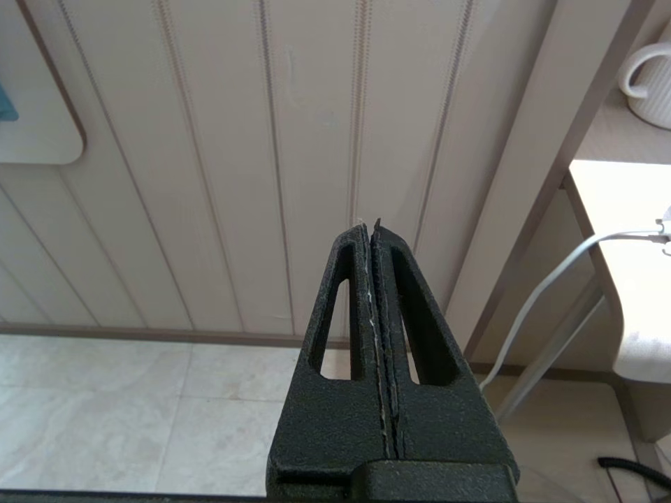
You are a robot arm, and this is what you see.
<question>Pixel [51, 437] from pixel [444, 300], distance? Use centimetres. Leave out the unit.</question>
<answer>101.0</answer>
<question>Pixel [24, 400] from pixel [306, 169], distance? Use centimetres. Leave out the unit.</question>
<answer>101.5</answer>
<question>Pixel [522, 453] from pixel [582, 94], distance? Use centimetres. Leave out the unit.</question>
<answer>85.8</answer>
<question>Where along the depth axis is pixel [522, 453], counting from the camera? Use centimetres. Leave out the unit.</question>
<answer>100.6</answer>
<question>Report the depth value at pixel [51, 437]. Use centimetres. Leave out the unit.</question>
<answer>109.4</answer>
